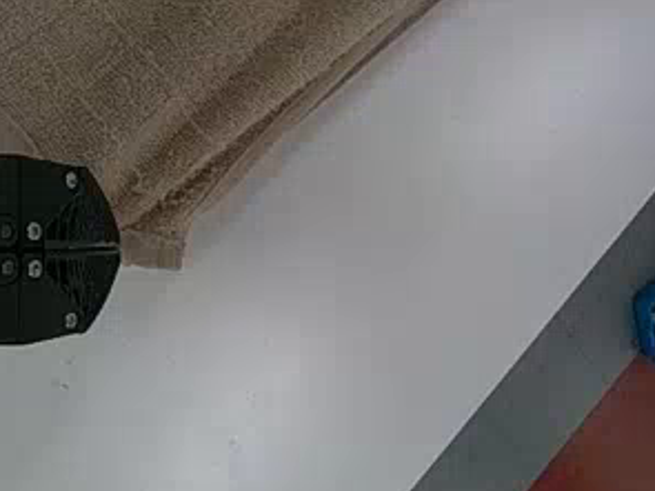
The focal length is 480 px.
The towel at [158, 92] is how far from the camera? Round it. ~23 cm
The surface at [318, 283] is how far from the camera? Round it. ~31 cm
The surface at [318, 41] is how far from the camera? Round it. ~26 cm
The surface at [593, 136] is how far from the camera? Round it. ~38 cm
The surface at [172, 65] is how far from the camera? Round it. ~24 cm
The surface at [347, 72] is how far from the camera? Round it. ~27 cm
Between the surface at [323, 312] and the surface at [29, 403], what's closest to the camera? the surface at [29, 403]
